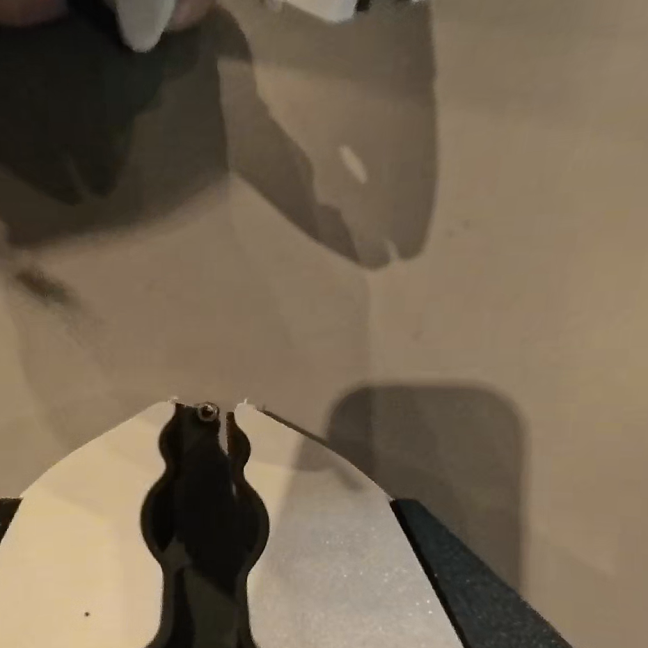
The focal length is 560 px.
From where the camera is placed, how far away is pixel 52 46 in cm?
19.1

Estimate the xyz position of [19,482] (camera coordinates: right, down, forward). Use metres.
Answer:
(-0.077, 0.039, 0.125)

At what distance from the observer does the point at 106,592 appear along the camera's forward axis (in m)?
0.066

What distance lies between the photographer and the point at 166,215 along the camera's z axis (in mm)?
170

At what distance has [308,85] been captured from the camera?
0.655 feet

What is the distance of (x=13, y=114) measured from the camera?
178mm

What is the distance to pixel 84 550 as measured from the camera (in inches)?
2.86

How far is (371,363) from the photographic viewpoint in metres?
0.158

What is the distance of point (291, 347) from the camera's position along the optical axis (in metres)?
0.156

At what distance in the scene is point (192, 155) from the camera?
18.1cm

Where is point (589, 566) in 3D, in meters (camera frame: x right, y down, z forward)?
(0.063, 0.060, 0.142)
